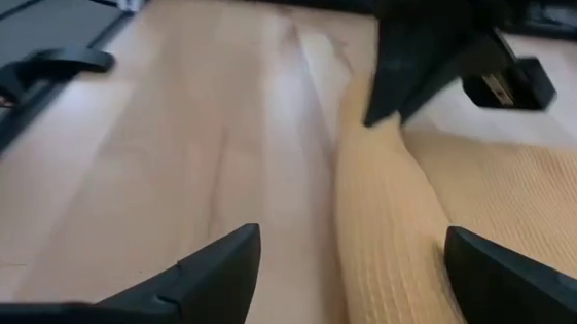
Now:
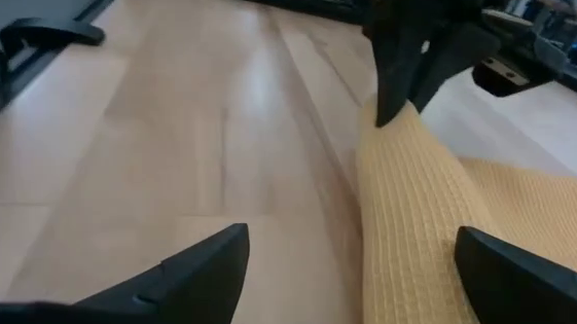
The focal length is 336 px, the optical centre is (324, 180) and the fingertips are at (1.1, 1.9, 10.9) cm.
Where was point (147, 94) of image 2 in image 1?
[149, 121]
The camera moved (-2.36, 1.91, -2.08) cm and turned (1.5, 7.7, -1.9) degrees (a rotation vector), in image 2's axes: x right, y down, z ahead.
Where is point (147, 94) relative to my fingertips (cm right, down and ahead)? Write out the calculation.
Match in image 1: (149, 121)
Lens distortion: small
With the camera's turn undone = (149, 121) rotated by (-1.5, -7.7, 1.9) degrees = (90, 118)
Disparity in x = 90 - 147 = -57 px
Pixels from centre = 90 - 324 = -234 px
Depth = (focal length * move right - pixels from centre * move ahead) / disparity = (336 * (-2.36) - (-234) * (-2.08)) / (-57) = (-792.96 - 486.72) / (-57) = -1279.68 / (-57) = 22.5 cm
Right of the camera = (x - centre x) * depth / focal length = (147 - 324) * 22.5 / 336 = -11.9 cm
Down from the camera = (y - centre y) * depth / focal length = (94 - 180) * 22.5 / 336 = -5.8 cm
From the fingertips = (right, down, depth) - fingertips = (-11.9, -5.8, 22.5) - (1.1, 1.9, 10.9) = (-13.0, -7.7, 11.6) cm
Would the fingertips close on that exact spot? no
